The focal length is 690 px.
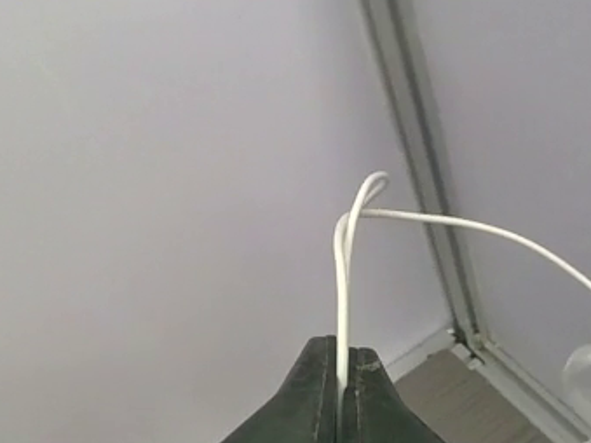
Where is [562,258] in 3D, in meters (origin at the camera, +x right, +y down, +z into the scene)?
(0.210, 0.029, 0.521)

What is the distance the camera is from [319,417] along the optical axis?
0.318 ft

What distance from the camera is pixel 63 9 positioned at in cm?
47.5

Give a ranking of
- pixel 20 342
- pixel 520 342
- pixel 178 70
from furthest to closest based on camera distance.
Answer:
pixel 520 342 > pixel 20 342 > pixel 178 70

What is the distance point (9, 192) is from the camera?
1.668 ft

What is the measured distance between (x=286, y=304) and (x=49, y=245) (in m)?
0.23

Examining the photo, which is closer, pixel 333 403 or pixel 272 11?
pixel 333 403

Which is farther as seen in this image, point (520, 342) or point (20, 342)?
point (520, 342)

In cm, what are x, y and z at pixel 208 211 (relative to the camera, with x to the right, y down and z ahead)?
(-7.2, -0.7, 58.3)

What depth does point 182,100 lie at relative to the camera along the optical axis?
535 millimetres

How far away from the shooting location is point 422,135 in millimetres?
614

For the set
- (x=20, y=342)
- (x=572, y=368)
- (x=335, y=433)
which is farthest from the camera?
(x=572, y=368)

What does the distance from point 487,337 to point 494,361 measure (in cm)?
3.3

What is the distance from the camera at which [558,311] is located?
57.2 cm

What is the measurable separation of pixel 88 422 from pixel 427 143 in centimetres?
39.7

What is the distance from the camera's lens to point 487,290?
27.11 inches

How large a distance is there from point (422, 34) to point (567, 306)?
252 mm

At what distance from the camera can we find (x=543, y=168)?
482mm

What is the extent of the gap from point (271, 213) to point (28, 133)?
8.13 inches

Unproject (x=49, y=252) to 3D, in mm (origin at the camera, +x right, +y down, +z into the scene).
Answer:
(-187, 24, 539)

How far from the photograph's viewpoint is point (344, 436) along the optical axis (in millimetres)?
91

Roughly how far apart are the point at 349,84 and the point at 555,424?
0.38 metres

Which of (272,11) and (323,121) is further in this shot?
(323,121)
